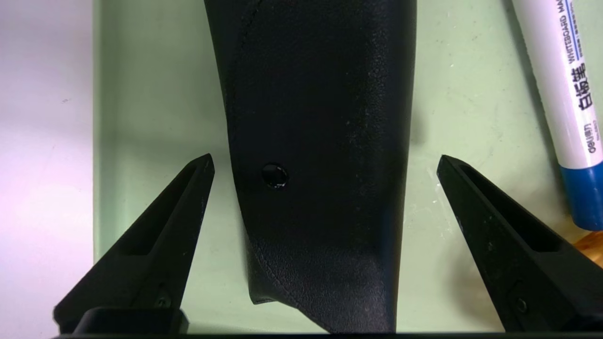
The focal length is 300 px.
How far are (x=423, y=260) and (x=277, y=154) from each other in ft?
0.351

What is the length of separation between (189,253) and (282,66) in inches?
2.59

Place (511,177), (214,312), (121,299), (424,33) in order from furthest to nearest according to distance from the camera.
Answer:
1. (214,312)
2. (511,177)
3. (424,33)
4. (121,299)

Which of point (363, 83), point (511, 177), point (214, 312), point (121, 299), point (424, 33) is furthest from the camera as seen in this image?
point (214, 312)

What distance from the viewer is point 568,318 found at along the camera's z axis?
0.197 ft

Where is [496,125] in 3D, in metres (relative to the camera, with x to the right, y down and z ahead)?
(0.091, -0.021, 0.140)

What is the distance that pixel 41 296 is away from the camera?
0.534 ft

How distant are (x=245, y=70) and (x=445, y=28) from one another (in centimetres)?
8.6

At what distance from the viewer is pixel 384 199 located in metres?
0.110

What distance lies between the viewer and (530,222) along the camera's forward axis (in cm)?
8.0

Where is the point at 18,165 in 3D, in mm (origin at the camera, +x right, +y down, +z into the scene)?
(-129, -3, 138)

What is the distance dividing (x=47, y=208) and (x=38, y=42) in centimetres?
7.6

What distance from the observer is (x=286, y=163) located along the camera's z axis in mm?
109

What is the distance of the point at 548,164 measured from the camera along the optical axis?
5.80 inches

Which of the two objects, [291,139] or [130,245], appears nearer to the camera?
[130,245]

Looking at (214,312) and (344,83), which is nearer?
(344,83)

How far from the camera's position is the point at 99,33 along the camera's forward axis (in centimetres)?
12.1

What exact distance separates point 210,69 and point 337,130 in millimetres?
63

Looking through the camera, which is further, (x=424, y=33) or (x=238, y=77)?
(x=424, y=33)

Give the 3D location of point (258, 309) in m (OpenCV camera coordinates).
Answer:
(-0.024, 0.078, 0.171)

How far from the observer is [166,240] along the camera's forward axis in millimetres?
75

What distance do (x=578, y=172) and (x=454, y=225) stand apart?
0.057 metres

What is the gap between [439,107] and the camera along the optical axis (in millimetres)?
136
